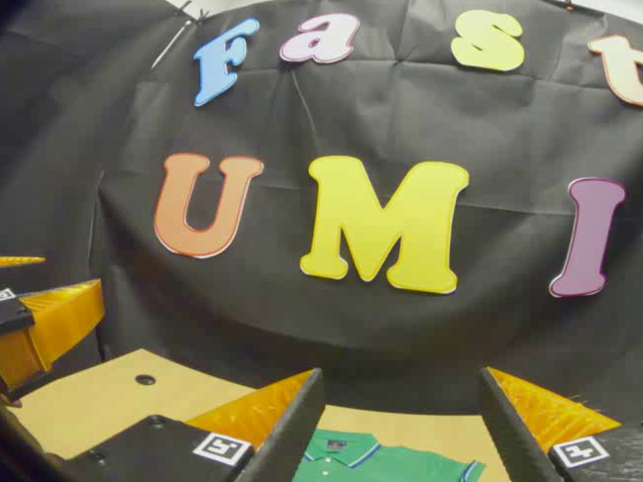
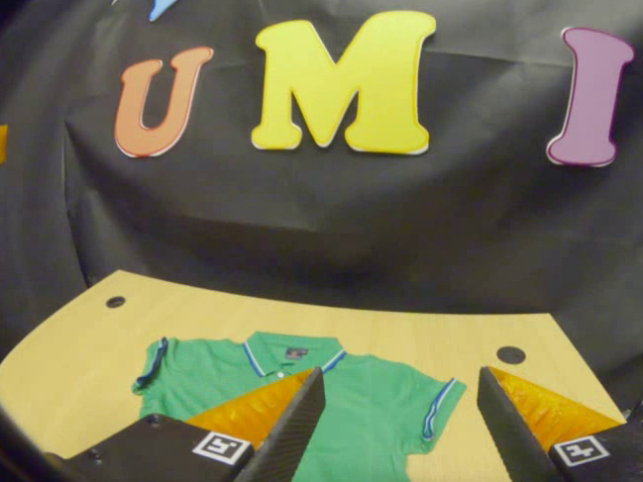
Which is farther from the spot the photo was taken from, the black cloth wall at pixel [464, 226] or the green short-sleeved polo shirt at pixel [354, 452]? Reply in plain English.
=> That would be the black cloth wall.
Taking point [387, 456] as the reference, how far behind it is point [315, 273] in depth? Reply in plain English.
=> Looks like 0.375 metres.
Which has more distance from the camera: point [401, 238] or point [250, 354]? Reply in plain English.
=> Farther: point [401, 238]
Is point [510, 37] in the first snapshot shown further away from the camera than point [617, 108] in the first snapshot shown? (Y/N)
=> Y
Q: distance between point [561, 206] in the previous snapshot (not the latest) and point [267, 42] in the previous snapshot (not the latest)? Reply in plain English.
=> Straight line: 1.041 metres.
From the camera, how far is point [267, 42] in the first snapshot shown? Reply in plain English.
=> That's 0.858 metres.
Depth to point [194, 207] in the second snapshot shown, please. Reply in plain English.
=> 0.684 metres from the camera.
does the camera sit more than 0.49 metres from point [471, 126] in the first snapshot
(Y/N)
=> Y
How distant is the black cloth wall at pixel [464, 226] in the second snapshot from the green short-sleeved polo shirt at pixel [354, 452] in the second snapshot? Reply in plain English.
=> 0.467 metres
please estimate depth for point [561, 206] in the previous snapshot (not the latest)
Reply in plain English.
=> It's 0.553 metres away.
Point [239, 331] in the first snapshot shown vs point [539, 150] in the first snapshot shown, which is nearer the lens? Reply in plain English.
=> The closer one is point [539, 150] in the first snapshot shown.
